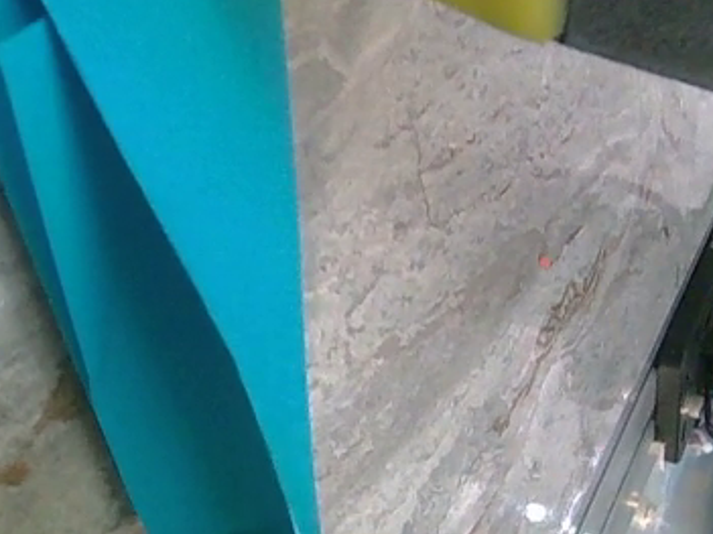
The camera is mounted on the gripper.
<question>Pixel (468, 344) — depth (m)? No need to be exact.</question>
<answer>roughly 0.16 meters</answer>
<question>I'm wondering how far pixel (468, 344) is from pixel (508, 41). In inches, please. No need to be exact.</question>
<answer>roughly 2 inches</answer>
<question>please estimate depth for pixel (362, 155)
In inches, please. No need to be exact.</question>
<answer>roughly 5 inches</answer>
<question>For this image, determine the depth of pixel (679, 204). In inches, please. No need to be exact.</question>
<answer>roughly 12 inches</answer>
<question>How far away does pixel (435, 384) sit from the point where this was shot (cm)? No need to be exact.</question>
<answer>roughly 15 centimeters</answer>
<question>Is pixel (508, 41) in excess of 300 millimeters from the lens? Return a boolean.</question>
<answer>false</answer>
